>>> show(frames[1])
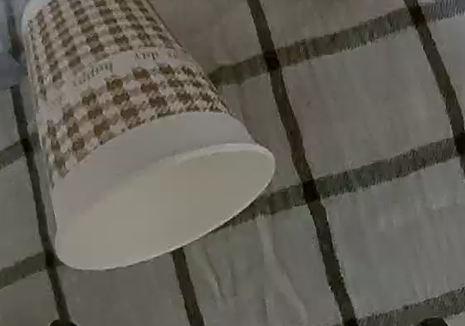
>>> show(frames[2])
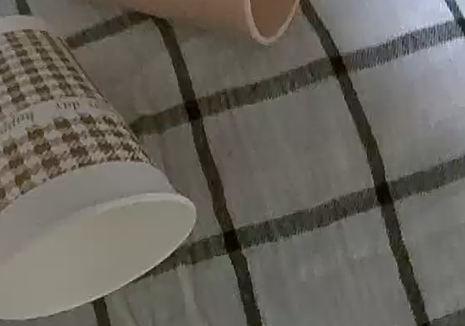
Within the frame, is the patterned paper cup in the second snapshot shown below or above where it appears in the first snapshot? below
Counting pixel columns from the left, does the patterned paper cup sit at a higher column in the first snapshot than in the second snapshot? yes
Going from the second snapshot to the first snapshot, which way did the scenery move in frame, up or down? up
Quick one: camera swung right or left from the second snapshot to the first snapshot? left
